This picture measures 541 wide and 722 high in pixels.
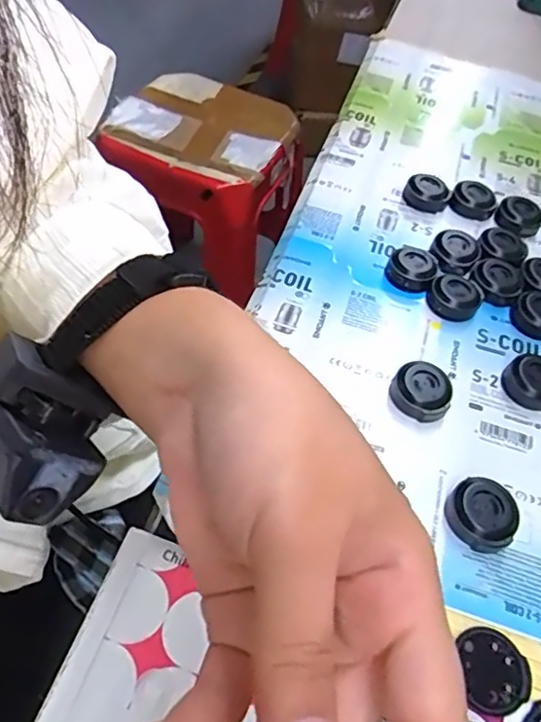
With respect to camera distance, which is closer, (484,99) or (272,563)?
(272,563)

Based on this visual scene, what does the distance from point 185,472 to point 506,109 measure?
47.2cm

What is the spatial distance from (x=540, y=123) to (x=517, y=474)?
0.338 m

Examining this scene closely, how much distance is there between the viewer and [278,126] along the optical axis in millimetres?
971

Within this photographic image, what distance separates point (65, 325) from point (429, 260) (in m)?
0.231

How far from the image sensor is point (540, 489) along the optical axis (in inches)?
10.94

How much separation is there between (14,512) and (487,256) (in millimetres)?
302

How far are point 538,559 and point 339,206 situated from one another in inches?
9.73

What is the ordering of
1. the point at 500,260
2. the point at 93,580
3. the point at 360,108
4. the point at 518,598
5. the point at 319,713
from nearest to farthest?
the point at 319,713
the point at 518,598
the point at 93,580
the point at 500,260
the point at 360,108

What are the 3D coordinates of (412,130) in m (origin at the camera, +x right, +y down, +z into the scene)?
(0.113, -0.183, 0.458)

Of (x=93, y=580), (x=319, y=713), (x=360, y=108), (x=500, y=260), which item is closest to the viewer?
(x=319, y=713)

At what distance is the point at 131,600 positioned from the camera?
233 mm

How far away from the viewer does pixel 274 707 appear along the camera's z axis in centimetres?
11.9

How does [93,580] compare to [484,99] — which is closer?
[93,580]

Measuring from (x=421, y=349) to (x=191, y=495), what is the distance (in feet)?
0.664

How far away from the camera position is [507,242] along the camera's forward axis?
1.204 feet

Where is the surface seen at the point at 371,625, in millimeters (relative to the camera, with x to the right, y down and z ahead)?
(23, 61, 137)

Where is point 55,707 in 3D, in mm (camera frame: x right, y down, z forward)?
(-75, 121, 209)

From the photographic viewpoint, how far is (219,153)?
0.931 m

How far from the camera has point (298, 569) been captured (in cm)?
12.5

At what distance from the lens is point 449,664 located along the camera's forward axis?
0.128m

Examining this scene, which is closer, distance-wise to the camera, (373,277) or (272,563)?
(272,563)

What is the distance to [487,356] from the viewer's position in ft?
1.073
